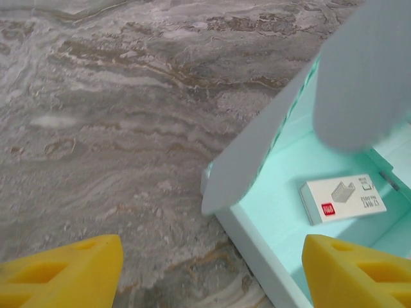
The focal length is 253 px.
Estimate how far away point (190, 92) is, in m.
0.235
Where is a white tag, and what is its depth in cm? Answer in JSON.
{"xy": [344, 198], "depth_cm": 18.2}
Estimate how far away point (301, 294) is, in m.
0.126
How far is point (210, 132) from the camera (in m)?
0.216
